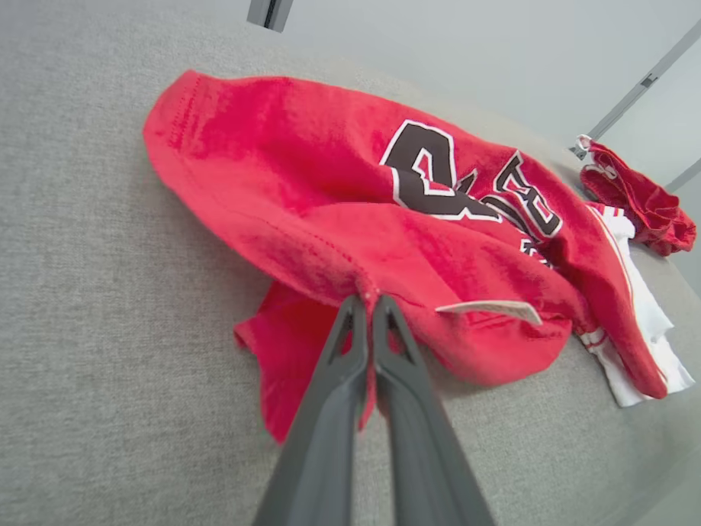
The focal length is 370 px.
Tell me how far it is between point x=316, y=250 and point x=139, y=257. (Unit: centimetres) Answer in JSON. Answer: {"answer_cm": 8.2}
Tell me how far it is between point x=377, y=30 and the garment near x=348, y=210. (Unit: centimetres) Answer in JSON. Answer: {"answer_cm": 70.9}
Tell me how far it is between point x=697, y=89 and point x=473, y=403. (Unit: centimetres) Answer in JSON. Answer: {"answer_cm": 134.6}
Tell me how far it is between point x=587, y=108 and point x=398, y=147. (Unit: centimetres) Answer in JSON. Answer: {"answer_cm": 112.6}
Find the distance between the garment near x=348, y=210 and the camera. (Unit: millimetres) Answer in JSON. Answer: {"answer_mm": 184}
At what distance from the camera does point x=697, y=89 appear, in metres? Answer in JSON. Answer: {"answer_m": 0.975}
